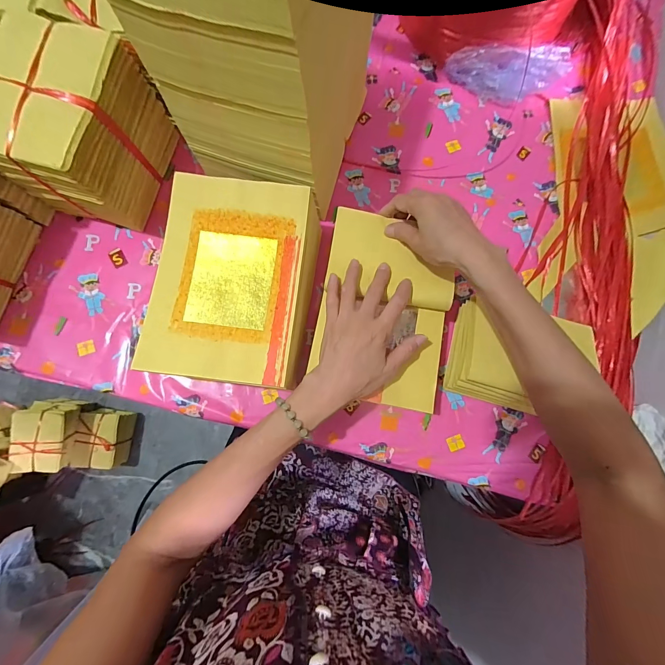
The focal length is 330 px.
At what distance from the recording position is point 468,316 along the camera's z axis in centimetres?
41.2

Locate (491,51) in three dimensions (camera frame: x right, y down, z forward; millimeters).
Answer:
(231, -407, 470)

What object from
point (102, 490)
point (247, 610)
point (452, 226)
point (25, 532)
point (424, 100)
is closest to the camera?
point (247, 610)

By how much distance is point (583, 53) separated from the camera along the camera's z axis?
0.534m

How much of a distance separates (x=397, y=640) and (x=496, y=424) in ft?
0.919

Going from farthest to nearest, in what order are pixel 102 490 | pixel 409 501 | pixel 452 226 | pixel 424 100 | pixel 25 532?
pixel 102 490
pixel 25 532
pixel 409 501
pixel 424 100
pixel 452 226

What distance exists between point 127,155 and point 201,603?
0.469m

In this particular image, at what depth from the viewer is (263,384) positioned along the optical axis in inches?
13.61

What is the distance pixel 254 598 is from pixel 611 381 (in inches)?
18.53

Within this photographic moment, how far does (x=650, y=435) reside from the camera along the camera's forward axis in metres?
0.400

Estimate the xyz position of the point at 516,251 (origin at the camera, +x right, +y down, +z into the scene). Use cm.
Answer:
(26.6, -11.8, 47.4)

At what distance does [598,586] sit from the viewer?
0.237m

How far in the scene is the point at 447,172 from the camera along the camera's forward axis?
496 mm

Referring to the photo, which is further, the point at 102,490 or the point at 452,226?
the point at 102,490

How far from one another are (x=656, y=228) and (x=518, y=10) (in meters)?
0.363

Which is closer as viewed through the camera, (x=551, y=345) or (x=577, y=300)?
(x=551, y=345)

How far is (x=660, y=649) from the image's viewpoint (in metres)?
0.200

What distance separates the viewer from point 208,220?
0.379 meters

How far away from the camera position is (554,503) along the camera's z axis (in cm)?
41.6

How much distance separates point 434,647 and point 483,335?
0.279 metres

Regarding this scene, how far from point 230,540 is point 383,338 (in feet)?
1.146

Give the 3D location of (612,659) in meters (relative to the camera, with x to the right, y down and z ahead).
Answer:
(0.180, 0.210, 0.213)
